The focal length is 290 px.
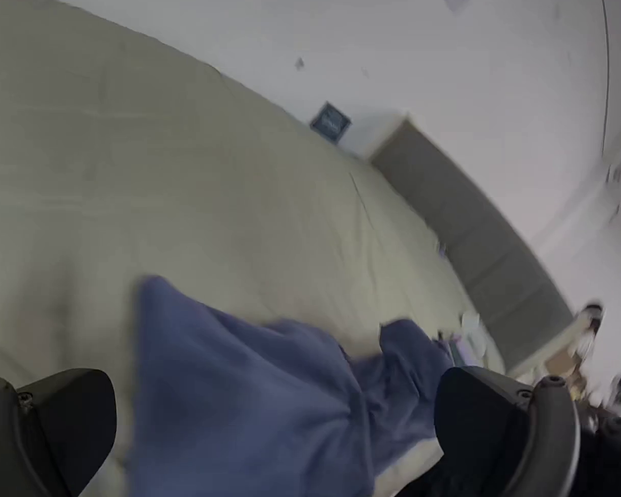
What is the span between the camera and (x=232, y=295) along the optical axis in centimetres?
25.4

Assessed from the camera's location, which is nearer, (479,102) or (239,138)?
(239,138)

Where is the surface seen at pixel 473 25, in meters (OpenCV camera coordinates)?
(0.863, -1.087, 1.018)

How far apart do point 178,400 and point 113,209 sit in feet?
0.546

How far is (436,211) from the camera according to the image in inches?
42.83

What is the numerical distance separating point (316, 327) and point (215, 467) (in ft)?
0.611

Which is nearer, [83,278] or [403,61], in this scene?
[83,278]

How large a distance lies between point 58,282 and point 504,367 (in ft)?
3.565

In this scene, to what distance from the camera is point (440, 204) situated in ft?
3.547

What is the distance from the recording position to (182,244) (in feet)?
0.807

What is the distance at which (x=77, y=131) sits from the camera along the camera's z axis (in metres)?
0.218

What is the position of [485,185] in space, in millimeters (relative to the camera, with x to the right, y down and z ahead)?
(1192, -404, 1708)

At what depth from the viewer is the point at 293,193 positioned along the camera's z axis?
1.644 ft

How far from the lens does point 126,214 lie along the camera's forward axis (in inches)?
8.53

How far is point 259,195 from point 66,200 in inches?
10.43

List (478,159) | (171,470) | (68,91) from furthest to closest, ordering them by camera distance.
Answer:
(478,159) > (68,91) > (171,470)

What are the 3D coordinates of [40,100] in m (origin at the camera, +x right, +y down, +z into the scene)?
(-0.297, -0.163, 0.195)

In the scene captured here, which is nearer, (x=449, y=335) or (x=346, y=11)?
(x=449, y=335)

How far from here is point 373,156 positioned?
1.409 meters

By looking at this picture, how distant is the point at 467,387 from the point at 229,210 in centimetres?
30.9

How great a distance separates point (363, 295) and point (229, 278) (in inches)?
9.37

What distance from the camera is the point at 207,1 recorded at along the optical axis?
68.1 cm

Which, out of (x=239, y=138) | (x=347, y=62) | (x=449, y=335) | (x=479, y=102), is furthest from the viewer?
(x=479, y=102)
